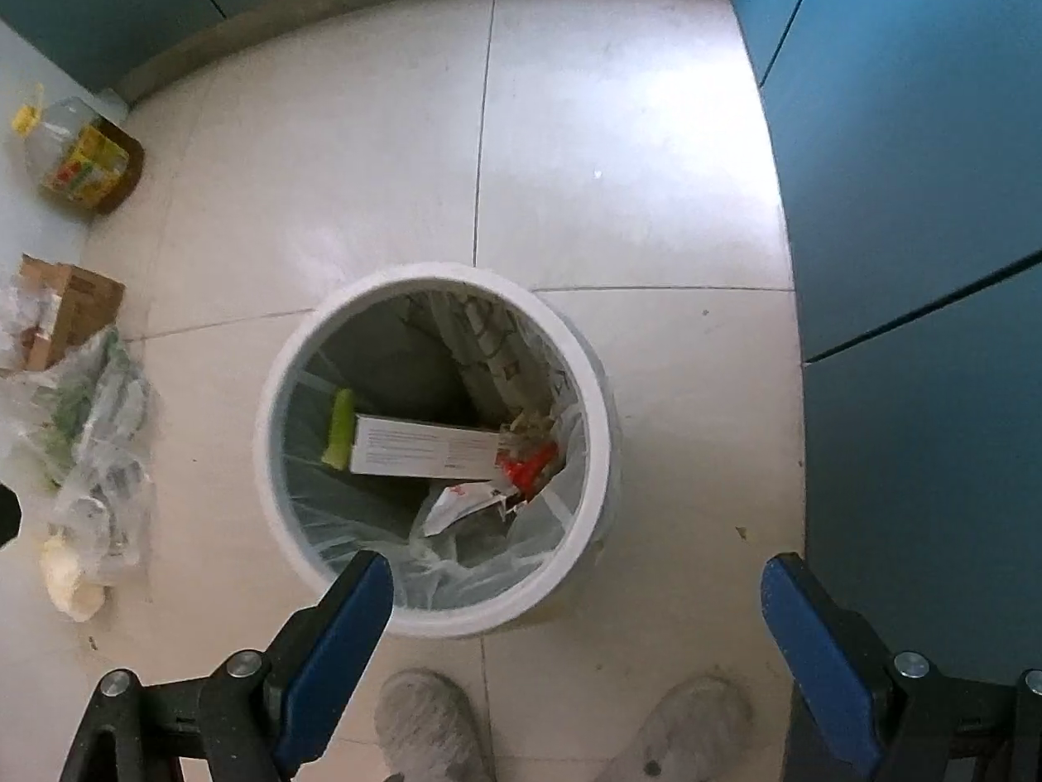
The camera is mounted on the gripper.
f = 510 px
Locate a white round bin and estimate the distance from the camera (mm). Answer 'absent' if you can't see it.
431,273, 314 mm
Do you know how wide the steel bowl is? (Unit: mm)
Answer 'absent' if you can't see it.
absent
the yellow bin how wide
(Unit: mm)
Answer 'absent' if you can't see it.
absent
